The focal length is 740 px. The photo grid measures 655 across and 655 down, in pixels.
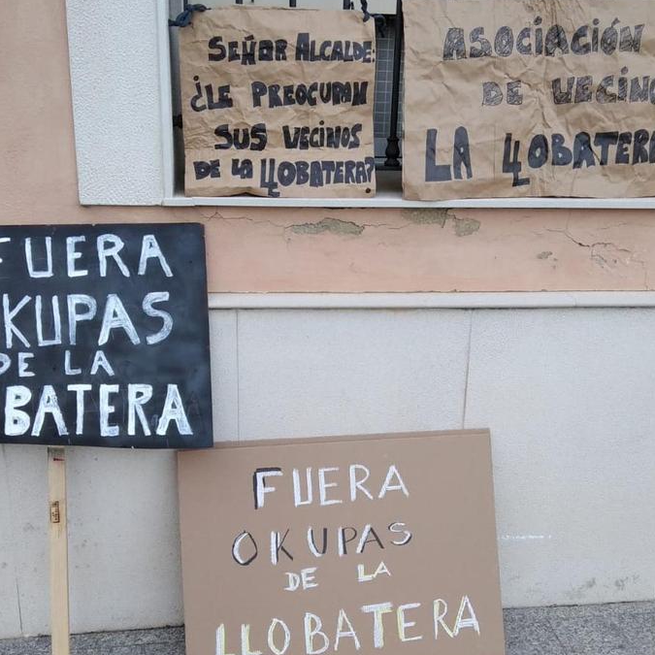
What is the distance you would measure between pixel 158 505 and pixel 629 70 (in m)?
2.45

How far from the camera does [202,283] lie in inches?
104

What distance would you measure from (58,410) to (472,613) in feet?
5.77

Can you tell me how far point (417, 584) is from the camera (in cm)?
289

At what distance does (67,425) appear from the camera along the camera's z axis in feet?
8.51

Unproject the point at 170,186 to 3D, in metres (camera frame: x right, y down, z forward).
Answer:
(-0.57, -0.51, 2.67)

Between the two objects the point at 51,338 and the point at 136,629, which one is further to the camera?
the point at 136,629

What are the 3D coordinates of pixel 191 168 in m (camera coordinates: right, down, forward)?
(-0.50, -0.58, 2.72)

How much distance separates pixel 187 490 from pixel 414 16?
194 centimetres

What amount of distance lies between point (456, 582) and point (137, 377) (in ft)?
4.83

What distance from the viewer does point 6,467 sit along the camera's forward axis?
2.83 m

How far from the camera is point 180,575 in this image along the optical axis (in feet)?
9.89

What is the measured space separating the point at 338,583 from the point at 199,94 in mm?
1905

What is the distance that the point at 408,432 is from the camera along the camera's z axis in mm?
2979

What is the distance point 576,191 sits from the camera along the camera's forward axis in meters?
2.86

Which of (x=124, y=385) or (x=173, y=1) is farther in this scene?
(x=173, y=1)

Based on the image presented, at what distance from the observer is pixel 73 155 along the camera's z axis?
8.60ft

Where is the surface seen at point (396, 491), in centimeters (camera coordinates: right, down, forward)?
(27, 64, 289)

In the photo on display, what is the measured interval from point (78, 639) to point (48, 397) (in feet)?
3.66

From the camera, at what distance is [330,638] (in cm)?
282

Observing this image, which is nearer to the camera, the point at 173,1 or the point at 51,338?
the point at 51,338
